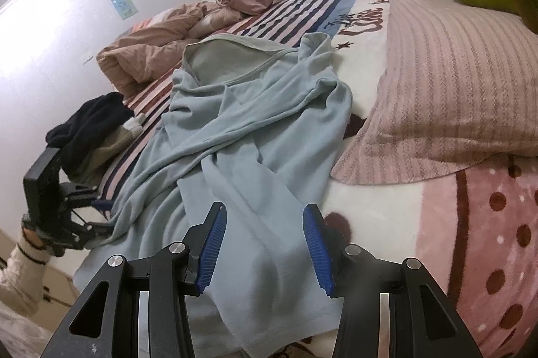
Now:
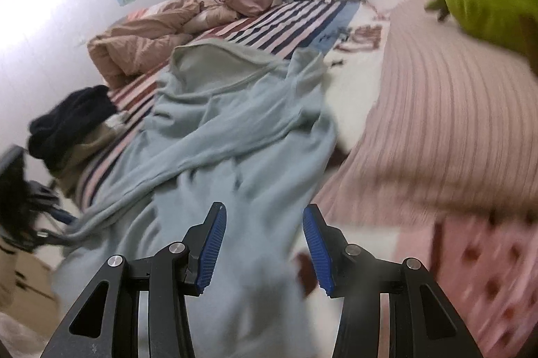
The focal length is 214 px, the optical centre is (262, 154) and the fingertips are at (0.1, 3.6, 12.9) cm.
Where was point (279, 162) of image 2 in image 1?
[299, 134]
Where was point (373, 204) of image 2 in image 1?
[394, 161]
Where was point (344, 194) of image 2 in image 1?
[365, 156]
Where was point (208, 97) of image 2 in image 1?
[224, 86]
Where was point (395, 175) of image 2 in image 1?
[411, 131]
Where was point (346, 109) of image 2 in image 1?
[358, 83]
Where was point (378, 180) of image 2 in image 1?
[395, 139]
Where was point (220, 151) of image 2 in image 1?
[241, 131]
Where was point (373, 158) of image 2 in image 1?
[388, 120]
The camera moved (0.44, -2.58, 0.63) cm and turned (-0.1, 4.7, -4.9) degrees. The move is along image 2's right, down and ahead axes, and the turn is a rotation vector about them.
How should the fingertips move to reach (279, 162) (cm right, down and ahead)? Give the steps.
Match in image 1: (299, 134)
Lens distortion: small
Without the rotation = (299, 134) rotated by (0.1, -4.7, 4.9) degrees = (283, 136)
Shift in y = 136 - 162 = -26 px
Pixels from centre = 136 - 154 = -18 px
Depth = (focal length × move down - pixels from centre × move ahead) / shift = (214 × (-2.58) - (-18) × 0.63) / (-26) = (-552.12 - (-11.34)) / (-26) = -540.78 / (-26) = 20.8 cm
Right of the camera = (x - centre x) × depth / focal length = (279 - 262) × 20.8 / 214 = 1.7 cm
Down from the camera = (y - centre y) × depth / focal length = (162 - 154) × 20.8 / 214 = 0.8 cm
Offset = (right, down, depth) - fingertips = (1.7, 0.8, 20.8) - (0.1, 3.6, 12.9) = (1.6, -2.8, 7.9) cm
Between the fingers? no
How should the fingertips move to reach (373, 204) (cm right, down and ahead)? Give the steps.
Match in image 1: (394, 161)
Lens distortion: too large to triangulate
Depth by eye ≈ 15.0 cm
Right of the camera ≈ 8.9 cm
Down from the camera ≈ 4.0 cm
Offset = (right, down, depth) - fingertips = (8.9, 4.0, 15.0) - (0.1, 3.6, 12.9) = (8.8, 0.4, 2.1) cm
Between the fingers? no
